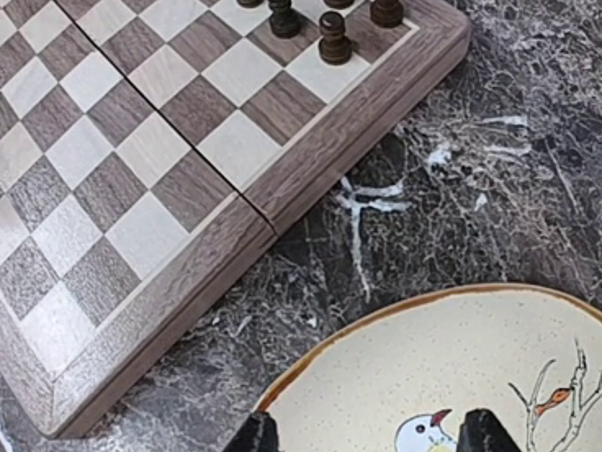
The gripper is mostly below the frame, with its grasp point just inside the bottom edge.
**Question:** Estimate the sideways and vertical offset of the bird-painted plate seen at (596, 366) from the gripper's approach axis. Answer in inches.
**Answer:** 4 inches to the right and 3 inches down

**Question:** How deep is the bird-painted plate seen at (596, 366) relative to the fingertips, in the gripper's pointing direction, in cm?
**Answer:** Around 9 centimeters

